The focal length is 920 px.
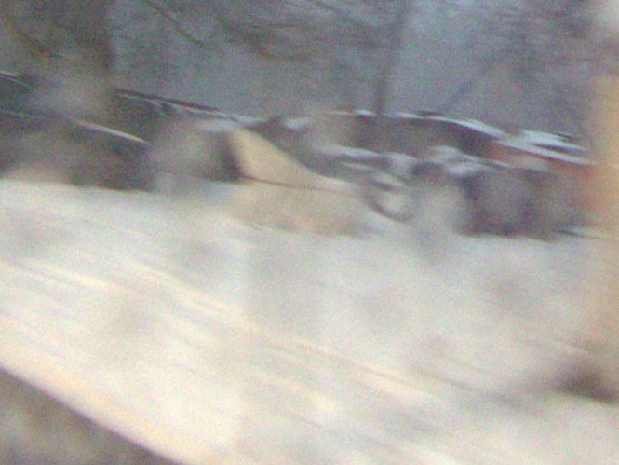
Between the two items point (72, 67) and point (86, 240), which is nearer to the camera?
point (86, 240)

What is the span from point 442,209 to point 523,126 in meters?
8.40

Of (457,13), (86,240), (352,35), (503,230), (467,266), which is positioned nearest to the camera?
(86,240)

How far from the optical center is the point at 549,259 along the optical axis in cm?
1131

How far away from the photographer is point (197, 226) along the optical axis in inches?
397

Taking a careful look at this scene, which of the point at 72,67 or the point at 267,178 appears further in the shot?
the point at 72,67

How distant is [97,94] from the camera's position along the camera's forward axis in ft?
52.1

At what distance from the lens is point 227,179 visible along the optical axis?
20332 millimetres

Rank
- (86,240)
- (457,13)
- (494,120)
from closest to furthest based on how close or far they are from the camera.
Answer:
(86,240) → (457,13) → (494,120)

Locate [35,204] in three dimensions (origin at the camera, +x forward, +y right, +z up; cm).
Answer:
(998, -258, 30)

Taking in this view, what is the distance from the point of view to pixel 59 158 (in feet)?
42.3

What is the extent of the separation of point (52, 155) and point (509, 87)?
21.9 ft

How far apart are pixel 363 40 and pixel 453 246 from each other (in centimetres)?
278

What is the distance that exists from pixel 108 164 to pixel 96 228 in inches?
180

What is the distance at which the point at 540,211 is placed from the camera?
14355mm

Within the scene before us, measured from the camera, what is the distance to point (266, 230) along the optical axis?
10.4 m

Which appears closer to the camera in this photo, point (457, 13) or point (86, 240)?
point (86, 240)

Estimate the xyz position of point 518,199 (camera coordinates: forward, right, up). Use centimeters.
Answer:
(1390, 318, 45)

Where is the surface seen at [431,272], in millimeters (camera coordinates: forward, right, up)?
(8600, 1129, -370)

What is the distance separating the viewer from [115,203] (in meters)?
11.6

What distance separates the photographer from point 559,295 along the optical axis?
833cm

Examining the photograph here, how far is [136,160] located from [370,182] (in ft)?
10.6

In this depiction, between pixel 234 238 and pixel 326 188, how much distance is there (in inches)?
59.3
